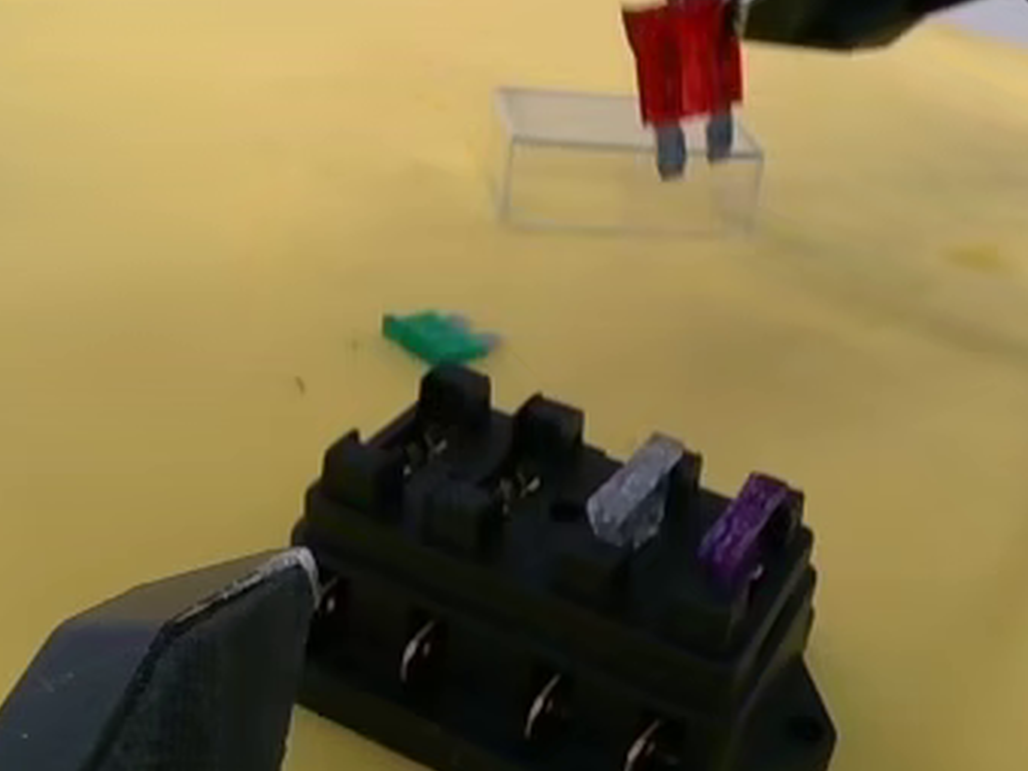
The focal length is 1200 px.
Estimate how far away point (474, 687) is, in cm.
15.6
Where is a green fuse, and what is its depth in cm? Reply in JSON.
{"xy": [438, 332], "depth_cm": 24.2}
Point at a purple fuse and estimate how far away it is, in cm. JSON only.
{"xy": [744, 529], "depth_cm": 14.6}
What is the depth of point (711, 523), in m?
0.159
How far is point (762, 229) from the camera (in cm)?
31.5
